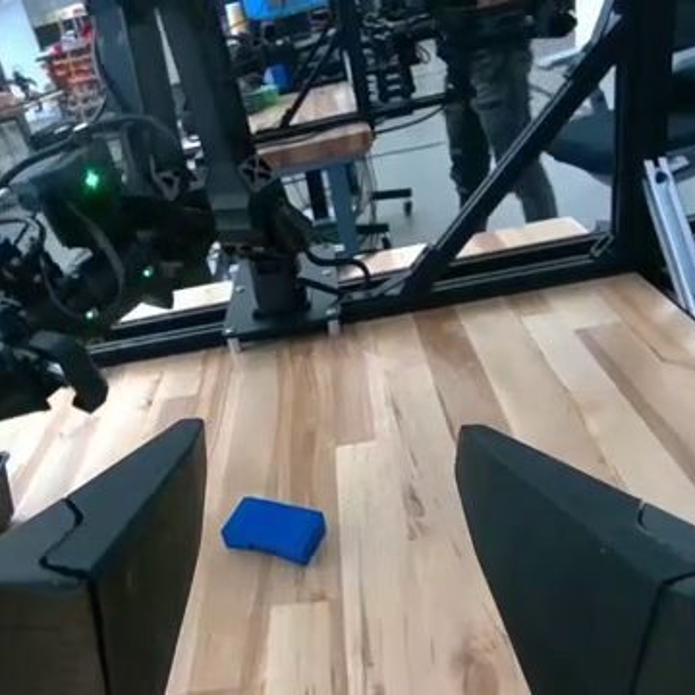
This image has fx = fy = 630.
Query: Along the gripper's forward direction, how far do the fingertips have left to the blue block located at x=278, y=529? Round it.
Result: Around 24 centimeters to go.
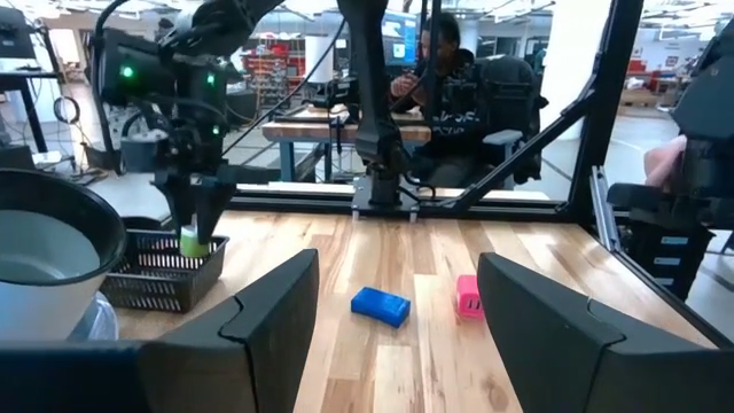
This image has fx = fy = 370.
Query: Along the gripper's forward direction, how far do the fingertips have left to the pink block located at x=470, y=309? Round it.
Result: Around 27 centimeters to go.
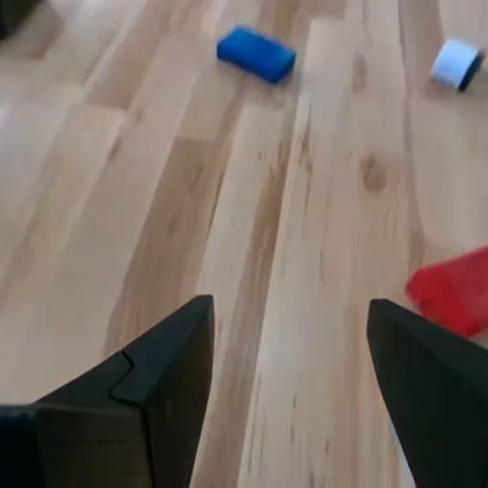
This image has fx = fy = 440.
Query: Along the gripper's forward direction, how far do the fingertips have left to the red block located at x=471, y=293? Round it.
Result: Around 13 centimeters to go.
